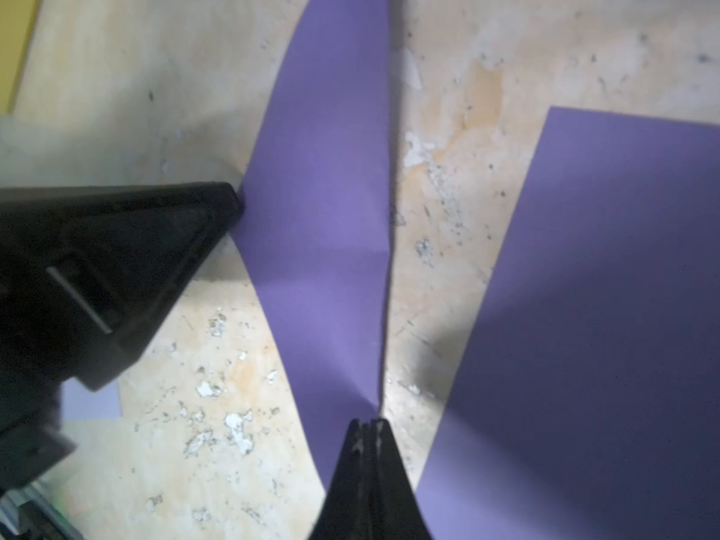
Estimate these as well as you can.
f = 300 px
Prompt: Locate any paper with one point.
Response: x=321, y=209

